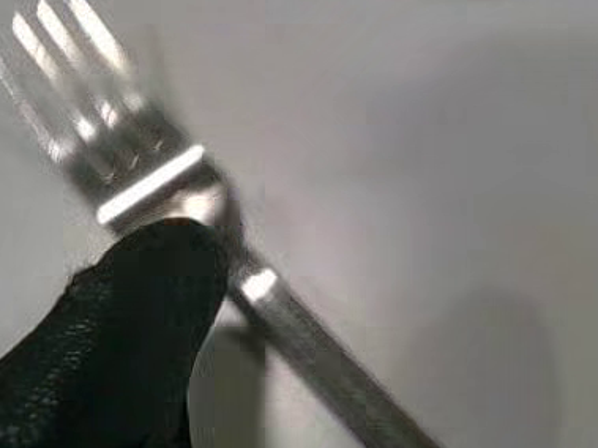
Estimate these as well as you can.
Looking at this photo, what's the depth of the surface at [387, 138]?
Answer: about 5.4 in
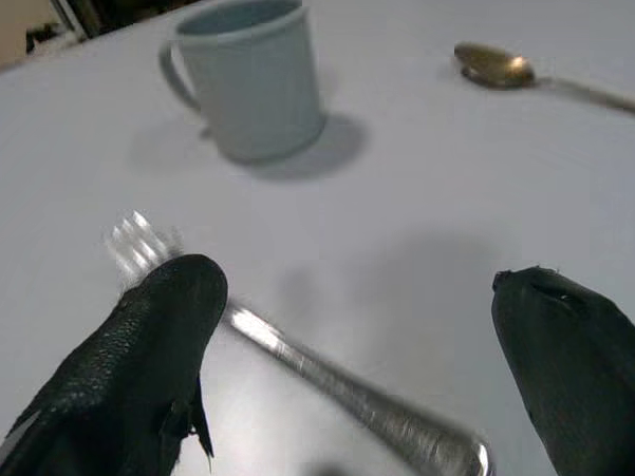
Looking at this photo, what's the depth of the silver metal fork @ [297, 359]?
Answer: about 6.3 in
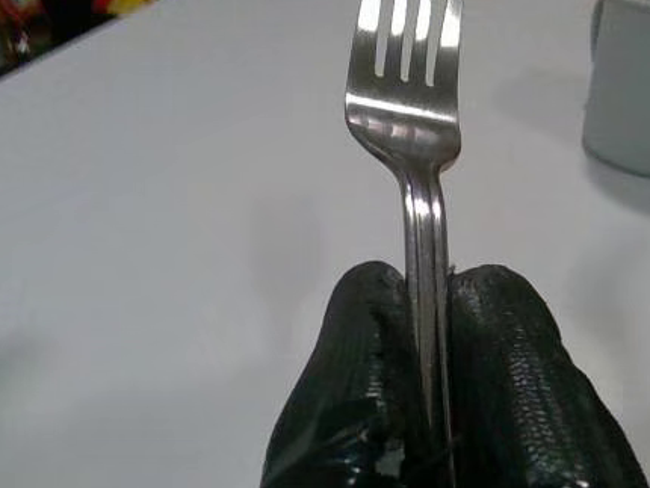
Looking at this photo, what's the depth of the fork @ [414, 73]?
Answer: about 5.0 in
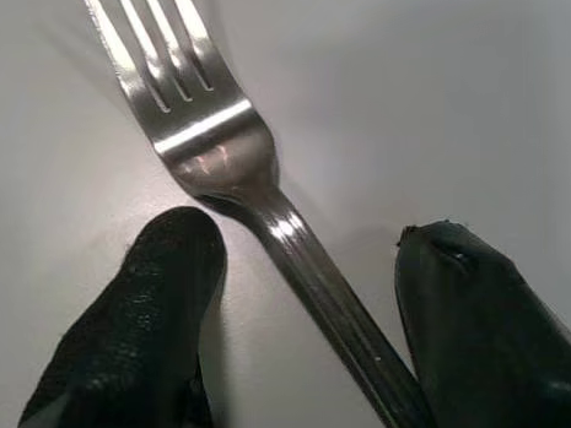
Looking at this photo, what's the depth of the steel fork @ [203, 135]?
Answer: about 4.2 in
